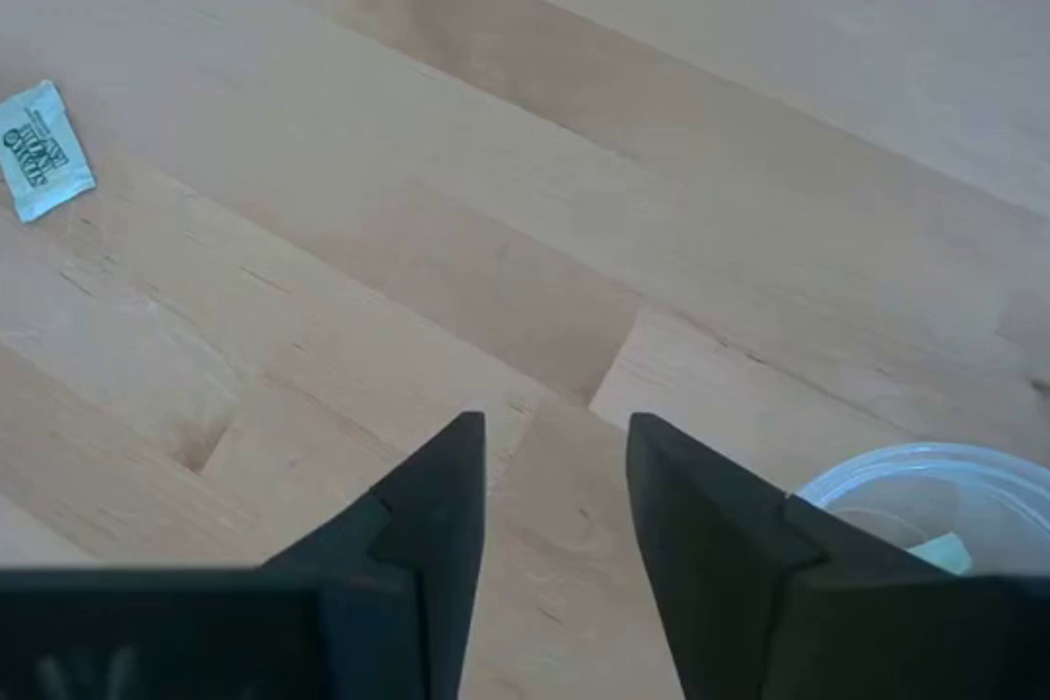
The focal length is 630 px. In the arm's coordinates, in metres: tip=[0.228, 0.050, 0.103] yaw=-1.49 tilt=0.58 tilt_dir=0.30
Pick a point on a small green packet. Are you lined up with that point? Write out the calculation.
Small green packet: pixel (41, 156)
Going straight down, the gripper lands at: (578, 468)
Offset right in the picture ≈ -0.229 m
Offset up in the picture ≈ 0.132 m
Picture right, in the arm's axes = (cos(yaw), sin(yaw)) = (cos(-1.49), sin(-1.49)) = (0.081, -0.997)
Picture up, in the arm's axes = (-sin(yaw), cos(yaw)) = (0.997, 0.081)
Move = offset right × picture right + offset up × picture up = -0.229 × (0.081, -0.997) + 0.132 × (0.997, 0.081) = (0.113, 0.239) m
Target = tip + move = (0.228, 0.050) + (0.113, 0.239) = (0.341, 0.289) m
Distance to move = √(0.113² + 0.239²) = 0.264 m
Lined up (within 0.02 m)? 0.264 ≥ 0.02, so no
